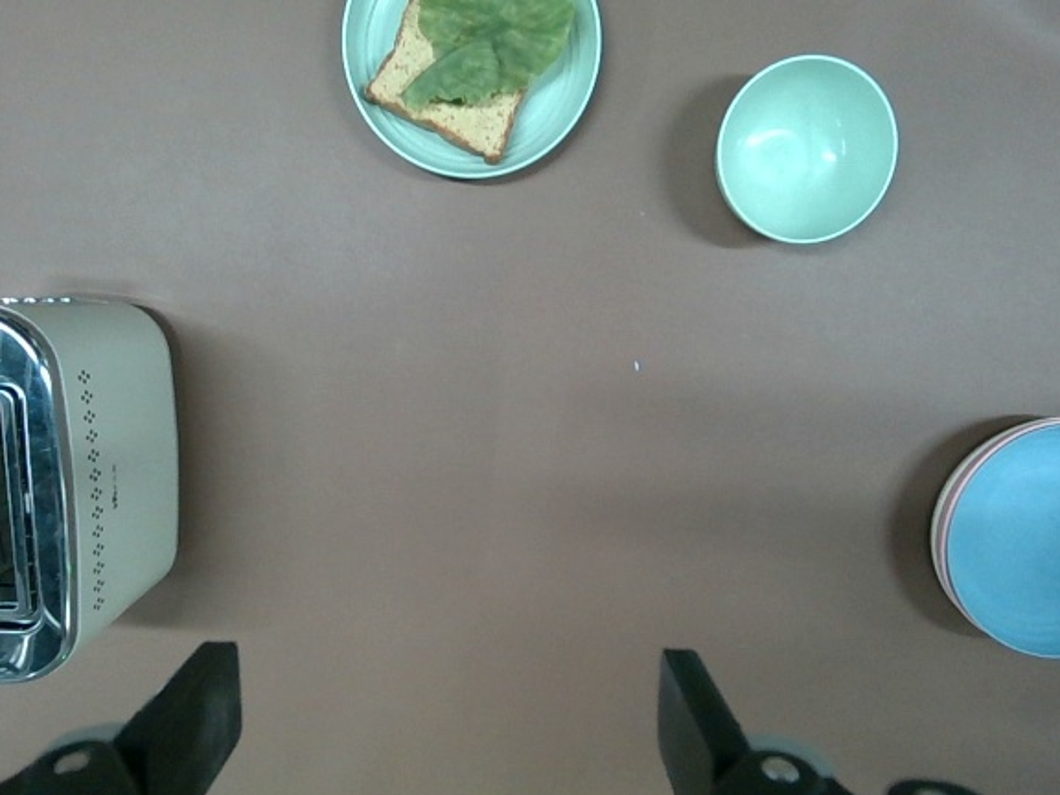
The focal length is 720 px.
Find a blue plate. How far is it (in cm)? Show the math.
Location: (1007, 519)
Endpoints: (1006, 435), (1006, 645)
Size in the image = 645 - 435 = 210 px
True size ≈ 18.4 cm
Depth = focal length * true size / size in the image = 720 * 18.4 / 210 = 63.1 cm
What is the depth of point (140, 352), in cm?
54.7
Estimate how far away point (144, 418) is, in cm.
54.5
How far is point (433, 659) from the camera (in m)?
0.65
